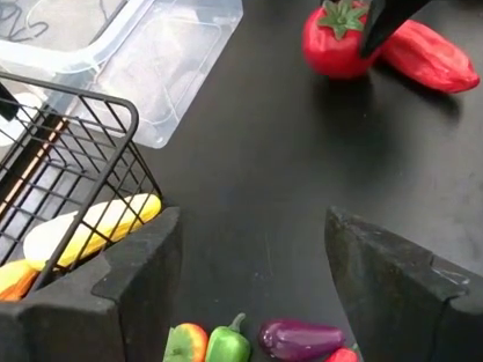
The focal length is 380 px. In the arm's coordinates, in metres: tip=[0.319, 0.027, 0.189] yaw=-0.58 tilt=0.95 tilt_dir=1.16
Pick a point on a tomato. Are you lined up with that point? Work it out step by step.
Tomato: pixel (335, 24)
Where the gripper would land, going straight down: (295, 325)
Gap right in the image ≈ 0.060 m
Gap up in the image ≈ 0.221 m
Image right, in the arm's axes = (cos(yaw), sin(yaw)) = (cos(-0.58), sin(-0.58)) = (0.836, -0.548)
Image up, in the arm's axes = (-sin(yaw), cos(yaw)) = (0.548, 0.836)
Move = gap right * image right + gap up * image up = 0.060 * (0.836, -0.548) + 0.221 * (0.548, 0.836) = (0.171, 0.152) m
New position = tip + move = (0.319, 0.027) + (0.171, 0.152) = (0.490, 0.179) m
Length of the move = sqrt(0.171^2 + 0.152^2) = 0.229 m
Lined up (within 0.02 m)? 0.229 >= 0.02, so no
